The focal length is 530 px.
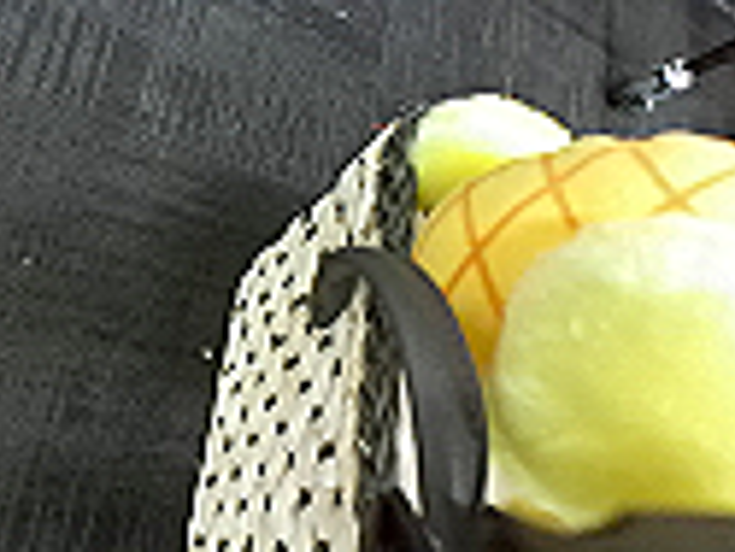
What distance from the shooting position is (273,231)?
518 mm

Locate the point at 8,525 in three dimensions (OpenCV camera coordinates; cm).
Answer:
(-26.3, 18.4, 35.9)

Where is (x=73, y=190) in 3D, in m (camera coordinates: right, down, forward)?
(-0.247, -0.072, 0.425)

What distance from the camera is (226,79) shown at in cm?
52.1

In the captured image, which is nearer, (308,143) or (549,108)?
(308,143)

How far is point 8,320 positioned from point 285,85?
0.350m

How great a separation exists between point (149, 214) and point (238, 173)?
9.7cm

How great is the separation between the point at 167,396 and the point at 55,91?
27.9cm

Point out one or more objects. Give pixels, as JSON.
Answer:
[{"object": "yellow plush toy", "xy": [661, 367]}]

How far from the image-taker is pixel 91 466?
395 millimetres

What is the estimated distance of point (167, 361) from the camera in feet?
1.450

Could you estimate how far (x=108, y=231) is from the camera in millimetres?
435

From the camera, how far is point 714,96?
1.058m

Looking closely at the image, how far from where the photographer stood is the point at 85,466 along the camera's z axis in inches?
15.49

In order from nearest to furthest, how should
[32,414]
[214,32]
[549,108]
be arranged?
1. [32,414]
2. [214,32]
3. [549,108]

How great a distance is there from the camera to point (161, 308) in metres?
0.448

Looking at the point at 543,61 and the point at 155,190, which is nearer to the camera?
the point at 155,190

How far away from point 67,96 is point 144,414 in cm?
28.0
